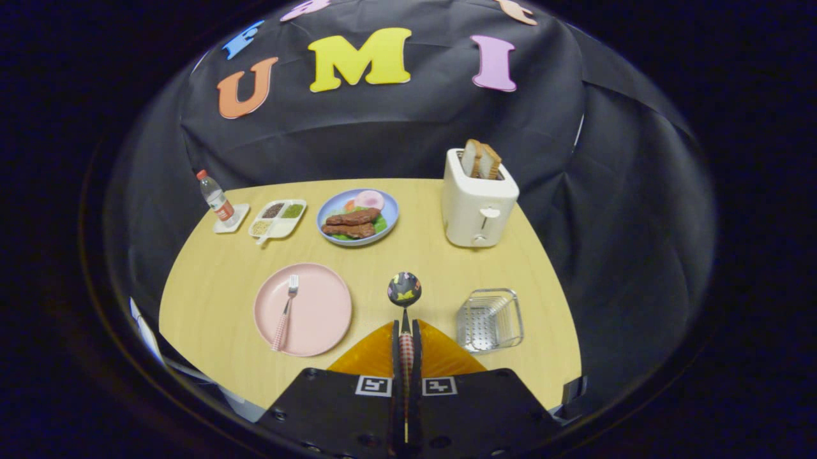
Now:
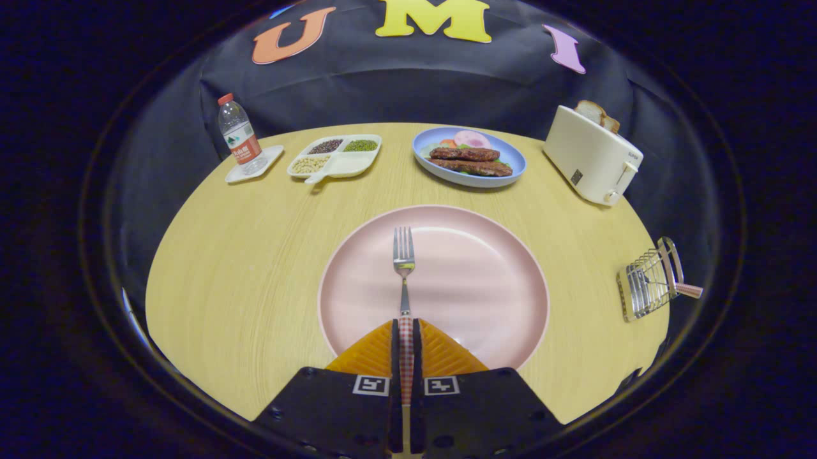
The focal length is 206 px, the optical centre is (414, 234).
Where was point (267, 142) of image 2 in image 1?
[242, 196]
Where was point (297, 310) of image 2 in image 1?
[251, 313]
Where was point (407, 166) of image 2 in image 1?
[316, 229]
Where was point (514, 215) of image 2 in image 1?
[371, 267]
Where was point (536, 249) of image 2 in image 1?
[372, 291]
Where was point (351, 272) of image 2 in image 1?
[270, 297]
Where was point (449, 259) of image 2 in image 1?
[312, 294]
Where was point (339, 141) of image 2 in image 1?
[281, 206]
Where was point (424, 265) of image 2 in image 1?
[300, 296]
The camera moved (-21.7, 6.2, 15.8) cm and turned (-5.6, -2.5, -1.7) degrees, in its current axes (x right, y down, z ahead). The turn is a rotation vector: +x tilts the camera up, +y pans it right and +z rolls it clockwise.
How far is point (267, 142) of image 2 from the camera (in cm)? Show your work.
In image 1: (242, 196)
Lens distortion: too large to triangulate
Depth by eye ≈ 44.3 cm
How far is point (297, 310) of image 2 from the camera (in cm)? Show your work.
In image 1: (251, 313)
Lens distortion: too large to triangulate
Depth by eye ≈ 17.2 cm
